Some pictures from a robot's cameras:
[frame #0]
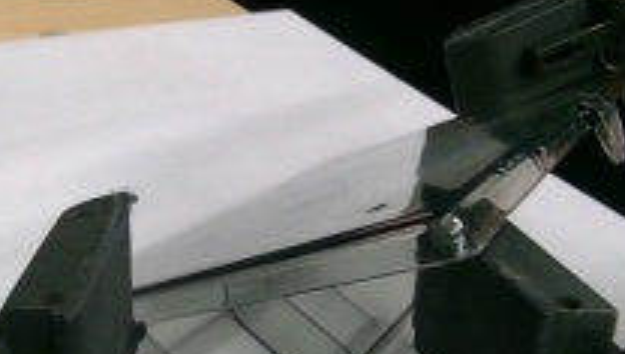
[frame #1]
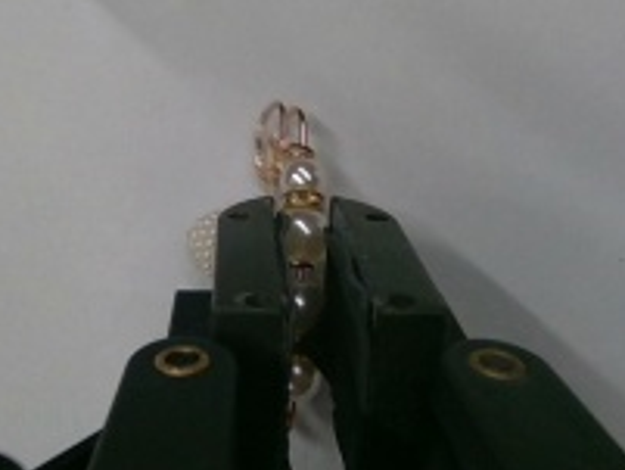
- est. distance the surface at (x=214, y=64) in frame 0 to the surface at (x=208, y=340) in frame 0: 26.1 cm.
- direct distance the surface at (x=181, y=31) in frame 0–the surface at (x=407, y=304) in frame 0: 27.3 cm.
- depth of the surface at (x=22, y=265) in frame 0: 23.4 cm.
